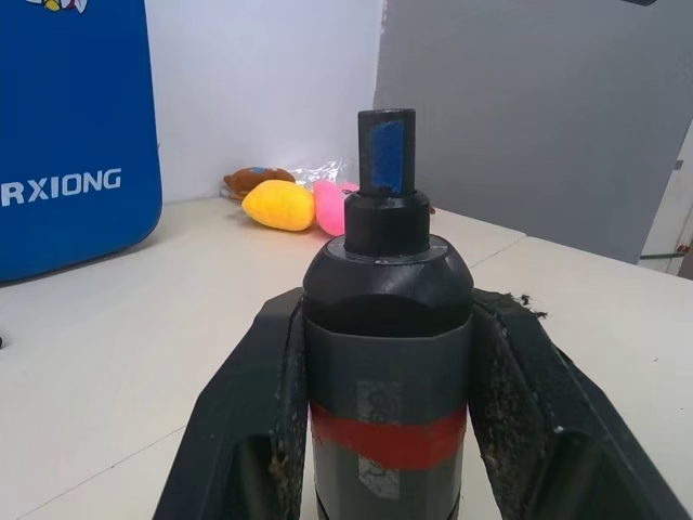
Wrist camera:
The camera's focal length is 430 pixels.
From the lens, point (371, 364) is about 7.5 cm away.
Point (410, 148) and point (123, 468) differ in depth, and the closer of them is point (410, 148).
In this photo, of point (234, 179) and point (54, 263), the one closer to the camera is point (54, 263).
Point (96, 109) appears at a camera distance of 36.4 cm.
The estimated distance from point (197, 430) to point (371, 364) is 3.0 cm.
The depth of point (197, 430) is 6.2 cm.
